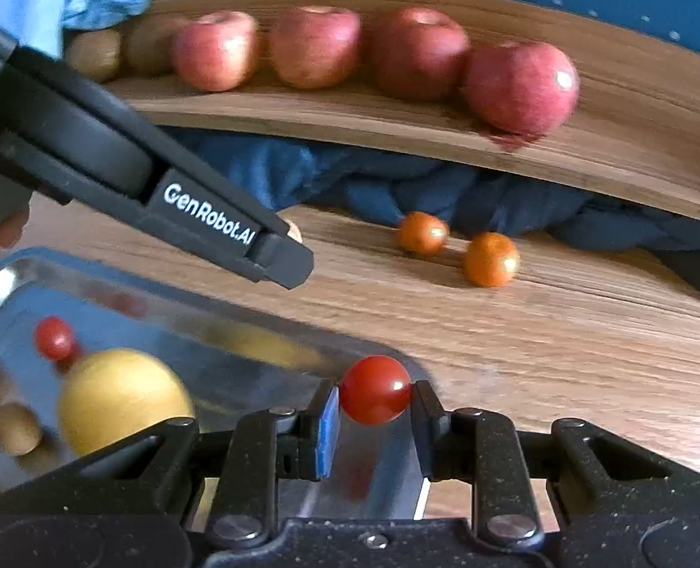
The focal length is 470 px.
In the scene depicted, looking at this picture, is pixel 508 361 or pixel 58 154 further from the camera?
pixel 508 361

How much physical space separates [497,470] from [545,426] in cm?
15.4

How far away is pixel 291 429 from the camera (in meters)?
0.100

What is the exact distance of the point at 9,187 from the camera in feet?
0.257

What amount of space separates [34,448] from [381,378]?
0.598ft

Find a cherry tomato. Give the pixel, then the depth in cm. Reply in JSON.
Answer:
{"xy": [375, 388], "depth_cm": 13.8}

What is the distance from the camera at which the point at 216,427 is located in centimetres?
20.6

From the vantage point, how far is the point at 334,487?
18.7 centimetres

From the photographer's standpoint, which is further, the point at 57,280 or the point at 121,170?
the point at 57,280

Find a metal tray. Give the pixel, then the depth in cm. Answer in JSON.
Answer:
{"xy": [220, 350], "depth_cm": 23.6}

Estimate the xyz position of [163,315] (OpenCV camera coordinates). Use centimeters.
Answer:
(-10.3, 1.7, 24.3)

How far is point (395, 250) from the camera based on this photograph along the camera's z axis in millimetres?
291

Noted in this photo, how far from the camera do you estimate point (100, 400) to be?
0.160m

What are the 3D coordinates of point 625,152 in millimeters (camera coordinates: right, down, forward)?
(178, -86, 256)

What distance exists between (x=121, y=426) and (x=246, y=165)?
19.3 cm

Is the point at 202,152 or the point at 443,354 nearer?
the point at 443,354

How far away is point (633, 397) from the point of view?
0.690 ft

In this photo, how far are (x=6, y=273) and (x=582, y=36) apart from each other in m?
0.437

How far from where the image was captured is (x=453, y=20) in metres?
0.293

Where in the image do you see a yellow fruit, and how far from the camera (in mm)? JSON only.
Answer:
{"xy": [123, 398], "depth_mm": 163}
